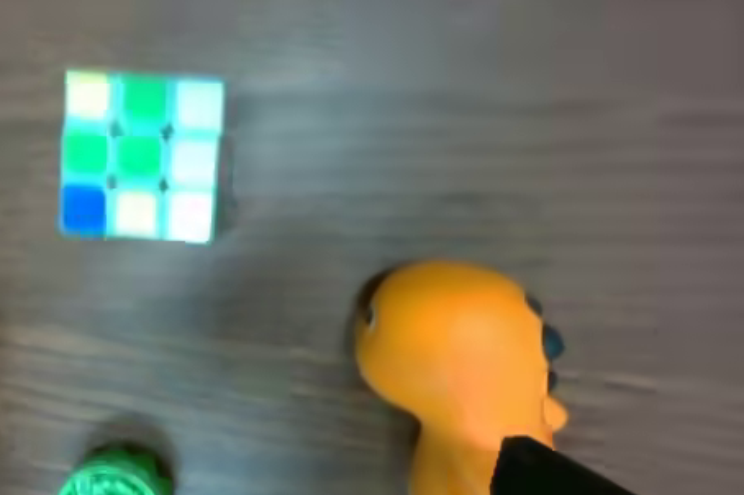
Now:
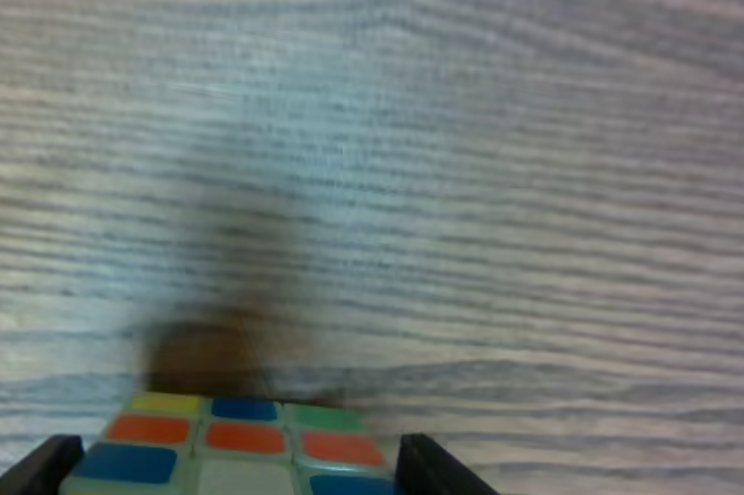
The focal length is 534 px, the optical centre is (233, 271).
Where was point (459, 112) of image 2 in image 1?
out of view
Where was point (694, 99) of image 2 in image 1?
out of view
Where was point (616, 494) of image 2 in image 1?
[418, 166]
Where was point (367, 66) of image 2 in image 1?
out of view
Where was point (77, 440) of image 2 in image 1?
on the gripper
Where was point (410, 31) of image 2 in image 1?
out of view
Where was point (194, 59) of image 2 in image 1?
out of view
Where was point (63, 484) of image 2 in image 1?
on the gripper
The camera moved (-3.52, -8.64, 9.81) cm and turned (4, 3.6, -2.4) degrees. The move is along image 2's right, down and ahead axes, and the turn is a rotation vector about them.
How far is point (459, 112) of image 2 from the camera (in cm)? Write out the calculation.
Match in image 1: out of view, so can't triangulate
Depth by eye ≈ 13.6 cm
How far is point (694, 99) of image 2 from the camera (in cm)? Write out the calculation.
Match in image 1: out of view, so can't triangulate
Depth by eye ≈ 13.5 cm
